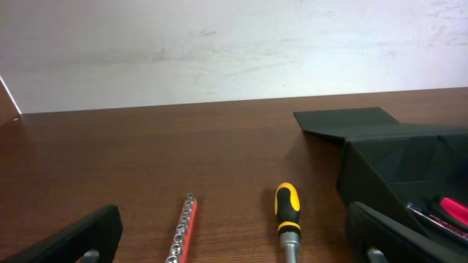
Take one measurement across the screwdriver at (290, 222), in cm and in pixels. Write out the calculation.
Physical span ~ 2.1 cm
Edge pixels: (279, 223), (298, 222)
Span in the image = sqrt((298 - 279)**2 + (223 - 222)**2) = 19 px
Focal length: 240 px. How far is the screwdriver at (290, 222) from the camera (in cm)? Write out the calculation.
Distance from the camera = focal length * physical span / span in the image = 240 * 2.1 / 19 = 26.5 cm
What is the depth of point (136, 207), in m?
0.323
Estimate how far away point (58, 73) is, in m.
0.562
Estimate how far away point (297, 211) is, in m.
0.276
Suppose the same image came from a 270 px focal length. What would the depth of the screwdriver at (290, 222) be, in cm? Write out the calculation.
Distance from the camera = focal length * physical span / span in the image = 270 * 2.1 / 19 = 29.8 cm
